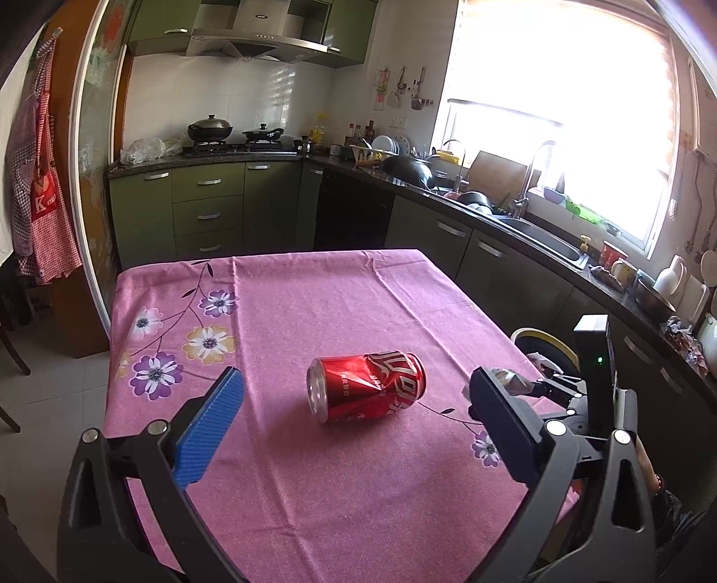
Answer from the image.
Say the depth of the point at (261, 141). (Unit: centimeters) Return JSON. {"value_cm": 168}
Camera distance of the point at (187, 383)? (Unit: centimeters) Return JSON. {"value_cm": 26}
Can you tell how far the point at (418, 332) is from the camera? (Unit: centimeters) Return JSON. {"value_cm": 41}
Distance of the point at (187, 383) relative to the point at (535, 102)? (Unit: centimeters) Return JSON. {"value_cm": 178}
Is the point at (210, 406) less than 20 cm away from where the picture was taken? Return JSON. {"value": true}
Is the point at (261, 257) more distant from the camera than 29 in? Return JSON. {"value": false}
